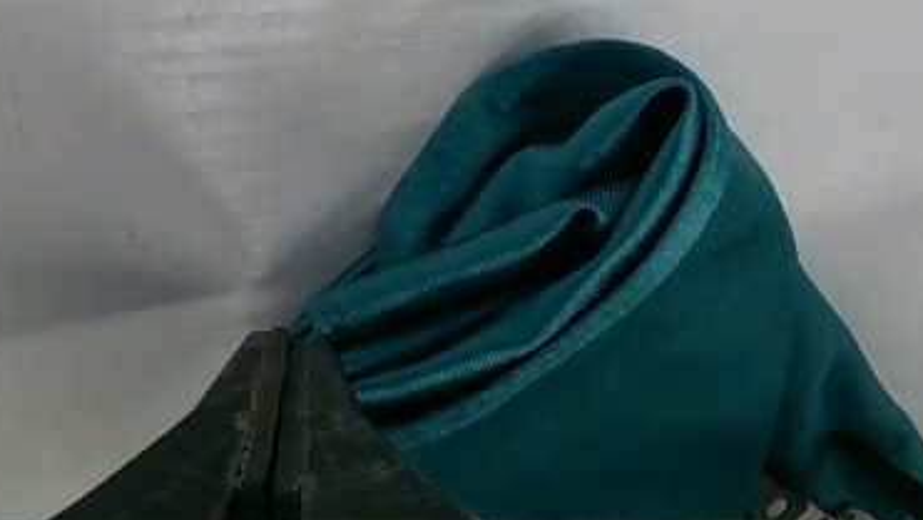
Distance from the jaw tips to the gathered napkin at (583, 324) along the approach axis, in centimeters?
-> 0.8 cm
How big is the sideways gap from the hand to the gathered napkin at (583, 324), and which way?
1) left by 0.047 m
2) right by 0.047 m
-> 2
